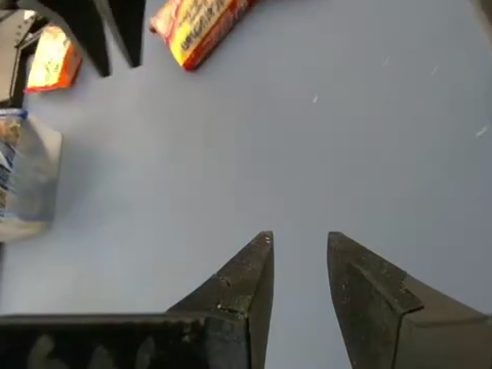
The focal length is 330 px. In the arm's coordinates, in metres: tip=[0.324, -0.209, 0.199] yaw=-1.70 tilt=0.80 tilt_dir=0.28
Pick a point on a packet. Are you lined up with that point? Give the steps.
Packet: at (193, 24)
Spot straight below the gripper: (372, 289)
Error right in the image: about -0.182 m
Error up in the image: about 0.330 m
Image right, in the arm's axes = (cos(yaw), sin(yaw)) = (cos(-1.70), sin(-1.70)) = (-0.129, -0.992)
Image up, in the arm's axes = (-sin(yaw), cos(yaw)) = (0.992, -0.129)
Move = error right * image right + error up * image up = -0.182 * (-0.129, -0.992) + 0.330 * (0.992, -0.129) = (0.351, 0.138) m
Target = tip + move = (0.324, -0.209) + (0.351, 0.138) = (0.675, -0.071) m
Length of the move = sqrt(0.351^2 + 0.138^2) = 0.377 m
Lined up (within 0.02 m)? 0.377 >= 0.02, so no
